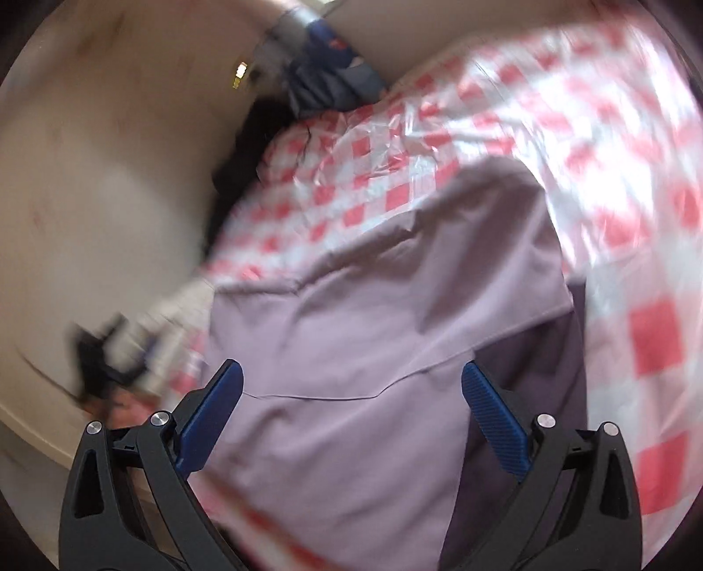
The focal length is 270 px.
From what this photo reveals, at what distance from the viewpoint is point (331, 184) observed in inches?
27.19

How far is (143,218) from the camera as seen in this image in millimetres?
771

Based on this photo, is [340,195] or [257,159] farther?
[257,159]

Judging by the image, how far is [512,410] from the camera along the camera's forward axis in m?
0.07

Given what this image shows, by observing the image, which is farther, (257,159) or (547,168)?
(257,159)

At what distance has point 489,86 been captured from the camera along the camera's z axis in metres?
0.42

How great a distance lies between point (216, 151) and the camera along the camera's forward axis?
1010 millimetres

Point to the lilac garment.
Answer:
(351, 316)

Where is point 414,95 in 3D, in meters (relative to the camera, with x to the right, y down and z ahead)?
(0.190, -0.562, 0.634)

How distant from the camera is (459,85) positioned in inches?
19.68

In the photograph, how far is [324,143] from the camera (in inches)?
30.06

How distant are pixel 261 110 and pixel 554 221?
1.09m

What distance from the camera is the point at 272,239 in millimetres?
757

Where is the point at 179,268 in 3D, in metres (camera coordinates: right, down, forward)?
(-0.628, -0.070, 0.860)

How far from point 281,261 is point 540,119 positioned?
0.68 m

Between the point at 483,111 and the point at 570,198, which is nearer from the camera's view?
the point at 570,198

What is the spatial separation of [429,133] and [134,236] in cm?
99.8

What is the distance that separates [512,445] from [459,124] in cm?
59.4
